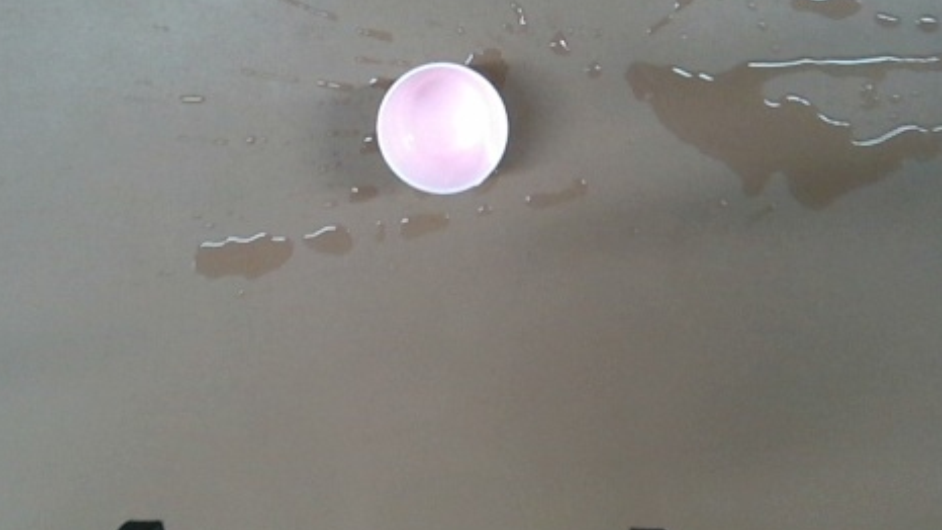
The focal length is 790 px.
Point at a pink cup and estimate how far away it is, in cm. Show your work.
Location: (443, 116)
Edges: (441, 63), (441, 193)
Apparent span = 193 − 63 = 130 px
Real span ≈ 7.7 cm
Distance = focal length × real span / apparent span = 790 × 7.7 / 130 = 46.8 cm
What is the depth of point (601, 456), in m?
0.63
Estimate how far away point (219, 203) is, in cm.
56.2
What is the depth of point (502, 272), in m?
0.58
